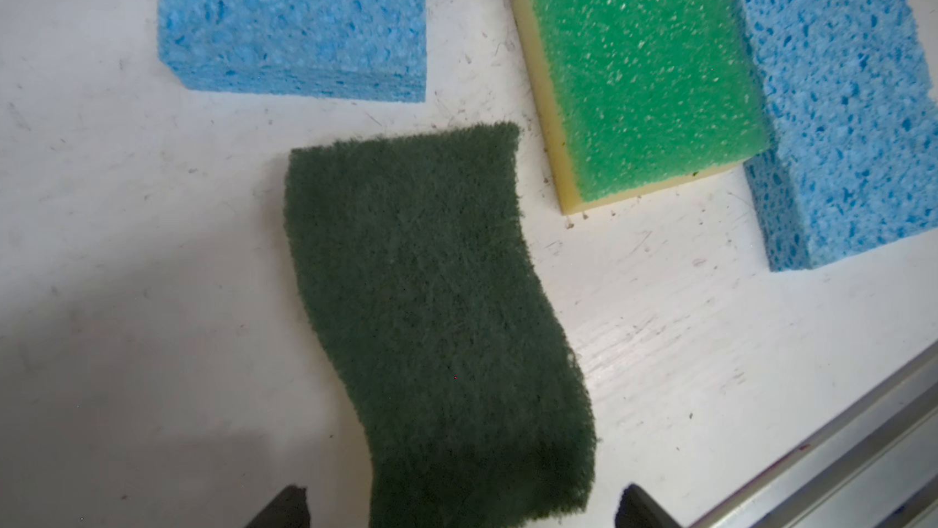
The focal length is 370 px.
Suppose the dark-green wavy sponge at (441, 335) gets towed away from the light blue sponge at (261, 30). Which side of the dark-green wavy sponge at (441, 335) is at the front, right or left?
Right
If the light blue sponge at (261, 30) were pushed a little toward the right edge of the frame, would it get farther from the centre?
No
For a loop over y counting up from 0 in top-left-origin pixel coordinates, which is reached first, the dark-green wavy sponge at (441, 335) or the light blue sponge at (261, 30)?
The light blue sponge
